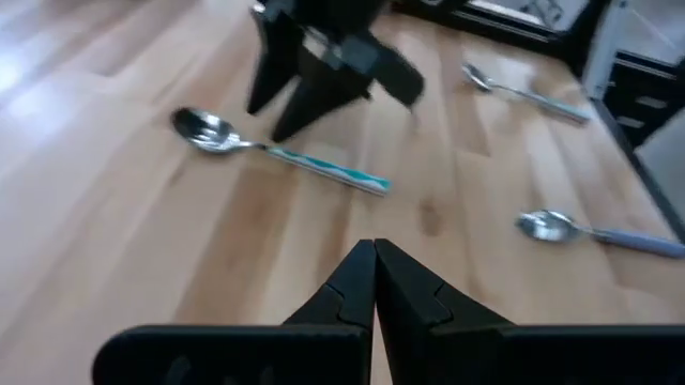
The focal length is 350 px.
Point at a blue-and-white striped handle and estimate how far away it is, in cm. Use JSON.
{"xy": [355, 178], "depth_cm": 27.8}
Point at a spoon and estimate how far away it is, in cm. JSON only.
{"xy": [208, 132], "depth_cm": 26.6}
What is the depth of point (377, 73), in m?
0.196
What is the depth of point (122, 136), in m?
0.260
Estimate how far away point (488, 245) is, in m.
0.270
